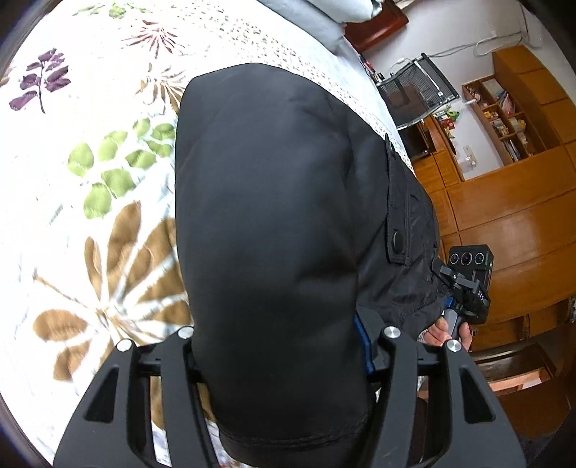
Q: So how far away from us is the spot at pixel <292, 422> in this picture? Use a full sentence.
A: The scene depth at the spot at pixel <292, 422> is 6.0 centimetres.
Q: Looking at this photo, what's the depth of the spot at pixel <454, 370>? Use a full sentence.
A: Looking through the camera, the spot at pixel <454, 370> is about 4.9 centimetres away.
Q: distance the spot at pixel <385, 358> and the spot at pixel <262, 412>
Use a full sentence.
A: The actual distance between the spot at pixel <385, 358> and the spot at pixel <262, 412> is close to 5.0 centimetres.
